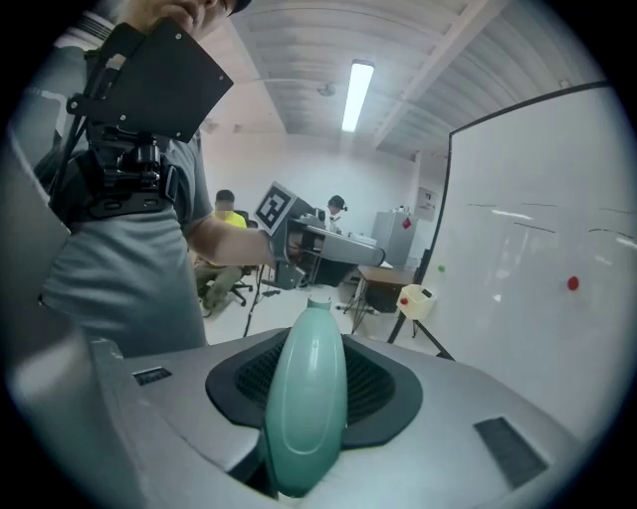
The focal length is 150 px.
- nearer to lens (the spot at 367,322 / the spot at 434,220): the spot at 367,322
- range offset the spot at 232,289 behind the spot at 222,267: 46cm
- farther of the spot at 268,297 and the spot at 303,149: the spot at 303,149
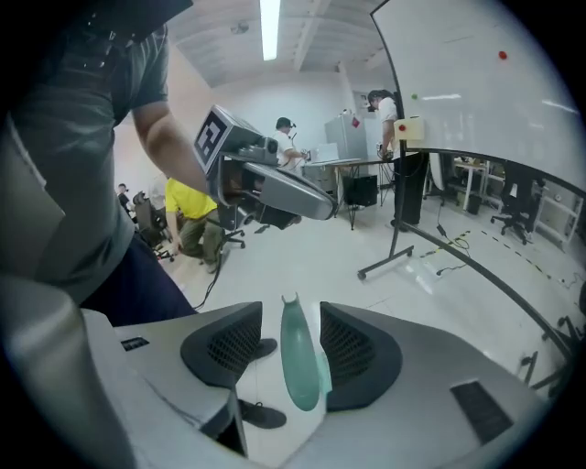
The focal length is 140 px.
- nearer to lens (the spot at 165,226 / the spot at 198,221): the spot at 198,221
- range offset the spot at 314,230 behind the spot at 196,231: 56cm
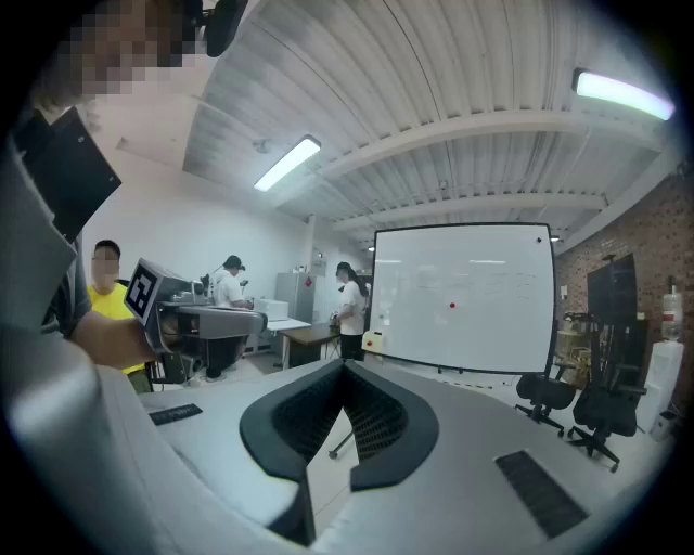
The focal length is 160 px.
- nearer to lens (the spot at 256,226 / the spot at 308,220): the spot at 256,226
